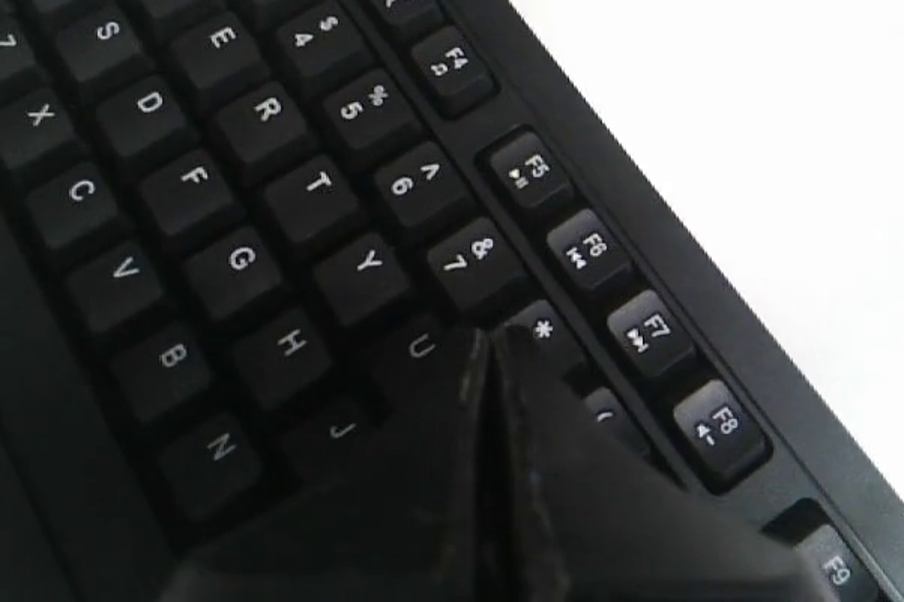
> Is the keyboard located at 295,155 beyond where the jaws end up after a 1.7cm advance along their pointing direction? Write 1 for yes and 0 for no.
1
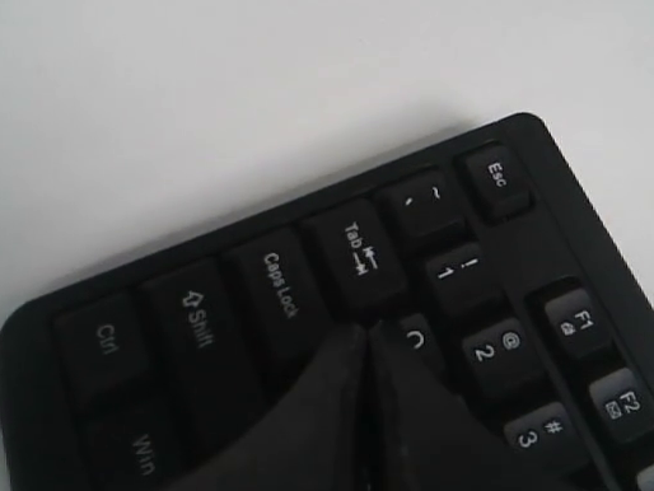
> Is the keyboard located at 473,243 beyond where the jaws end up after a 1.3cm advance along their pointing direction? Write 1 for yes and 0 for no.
1
